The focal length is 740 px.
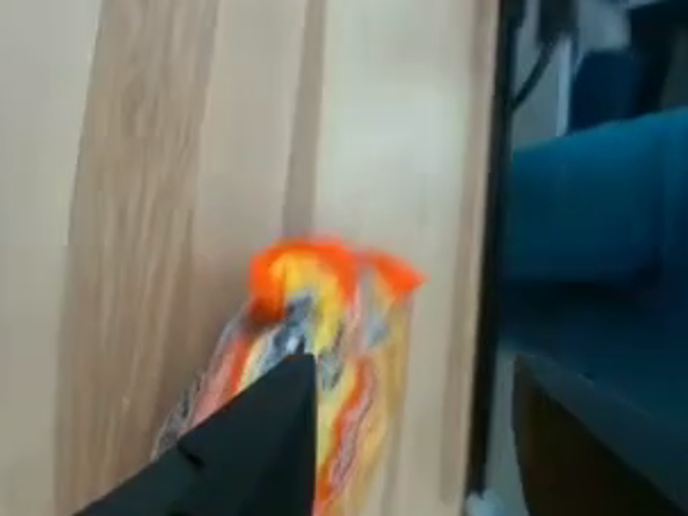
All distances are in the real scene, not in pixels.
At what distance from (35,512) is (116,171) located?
0.367 ft

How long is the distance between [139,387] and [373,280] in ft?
0.325

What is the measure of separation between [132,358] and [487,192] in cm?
23.0

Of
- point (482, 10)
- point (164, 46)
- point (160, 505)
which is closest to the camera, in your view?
point (160, 505)

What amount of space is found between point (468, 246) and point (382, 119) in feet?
0.296

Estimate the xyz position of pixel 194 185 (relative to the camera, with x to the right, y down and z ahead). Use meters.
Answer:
(-0.055, -0.027, 0.272)

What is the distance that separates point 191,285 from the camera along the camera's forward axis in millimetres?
270

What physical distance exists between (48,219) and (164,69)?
70 millimetres

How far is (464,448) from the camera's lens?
39.0 centimetres

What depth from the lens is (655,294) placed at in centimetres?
77.1

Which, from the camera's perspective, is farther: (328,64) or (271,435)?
(328,64)

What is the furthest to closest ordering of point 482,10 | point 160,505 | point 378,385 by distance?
point 482,10
point 378,385
point 160,505

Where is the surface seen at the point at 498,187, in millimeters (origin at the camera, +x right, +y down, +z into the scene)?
(87, -40, 416)

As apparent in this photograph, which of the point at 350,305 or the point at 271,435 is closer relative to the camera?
the point at 271,435

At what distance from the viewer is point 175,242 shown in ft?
0.870

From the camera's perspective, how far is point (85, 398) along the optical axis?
0.239 metres

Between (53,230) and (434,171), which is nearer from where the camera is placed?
(53,230)

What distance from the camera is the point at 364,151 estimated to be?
34.0 cm

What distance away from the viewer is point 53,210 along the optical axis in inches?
9.19

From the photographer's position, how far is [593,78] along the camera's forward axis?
1182 millimetres

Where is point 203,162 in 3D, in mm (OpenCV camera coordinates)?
(-52, -36, 275)

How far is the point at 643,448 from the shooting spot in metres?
0.075

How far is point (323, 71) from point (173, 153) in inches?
3.47
